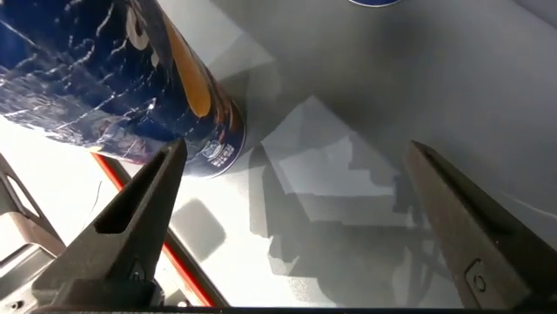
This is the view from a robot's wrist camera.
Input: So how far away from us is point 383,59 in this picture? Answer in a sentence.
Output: The depth is 8.5 inches.
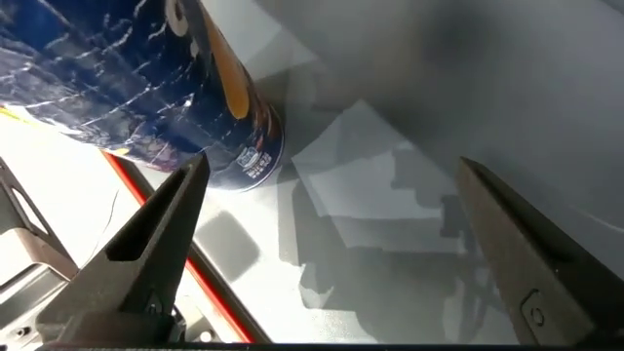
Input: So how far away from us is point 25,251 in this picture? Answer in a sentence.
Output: The depth is 13.8 inches.
